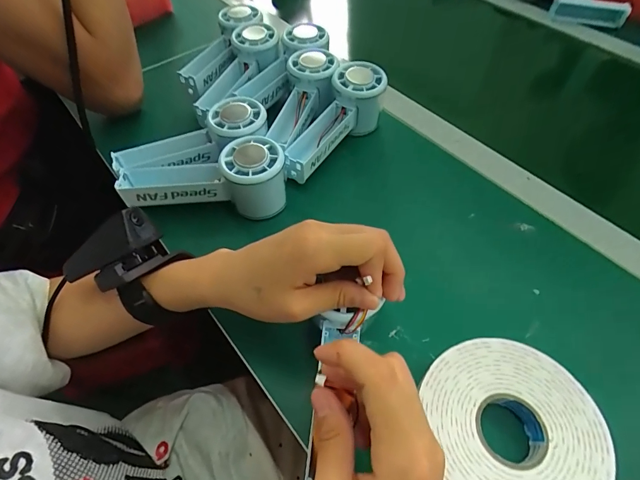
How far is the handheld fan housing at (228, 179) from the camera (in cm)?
34.0
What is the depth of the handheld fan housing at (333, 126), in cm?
38.0
